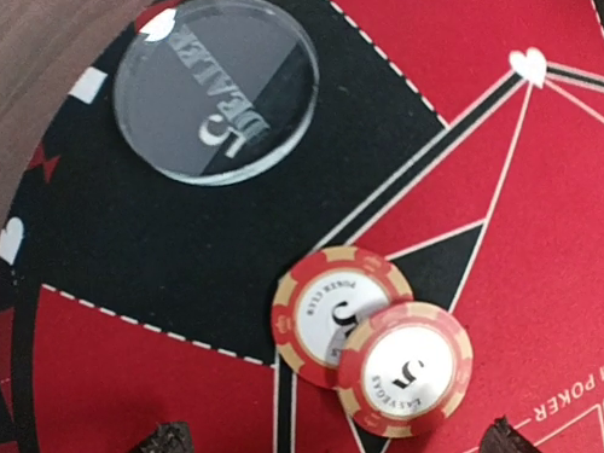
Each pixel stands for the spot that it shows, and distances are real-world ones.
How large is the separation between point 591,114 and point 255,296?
0.135 meters

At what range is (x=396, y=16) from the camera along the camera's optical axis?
4.88 inches

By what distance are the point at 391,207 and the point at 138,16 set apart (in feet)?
0.358

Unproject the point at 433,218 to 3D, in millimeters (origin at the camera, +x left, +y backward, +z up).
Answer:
(-38, -115, 3)

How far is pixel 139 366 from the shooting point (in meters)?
0.108

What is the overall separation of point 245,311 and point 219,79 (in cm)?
6.7

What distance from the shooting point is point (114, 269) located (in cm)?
11.2

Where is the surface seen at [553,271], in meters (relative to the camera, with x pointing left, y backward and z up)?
(-0.081, -0.113, -0.014)

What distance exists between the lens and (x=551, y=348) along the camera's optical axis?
109 mm

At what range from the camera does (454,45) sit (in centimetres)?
12.3

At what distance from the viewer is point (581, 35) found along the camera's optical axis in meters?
0.125

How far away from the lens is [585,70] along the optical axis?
12.3 cm

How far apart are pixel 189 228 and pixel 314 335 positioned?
0.046 meters

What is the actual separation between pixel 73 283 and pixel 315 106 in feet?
0.301

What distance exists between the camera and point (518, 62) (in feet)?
0.402

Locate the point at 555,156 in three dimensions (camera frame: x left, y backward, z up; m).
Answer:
(-0.085, -0.118, 0.025)

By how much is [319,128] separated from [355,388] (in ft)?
0.244

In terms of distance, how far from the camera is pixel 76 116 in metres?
0.119
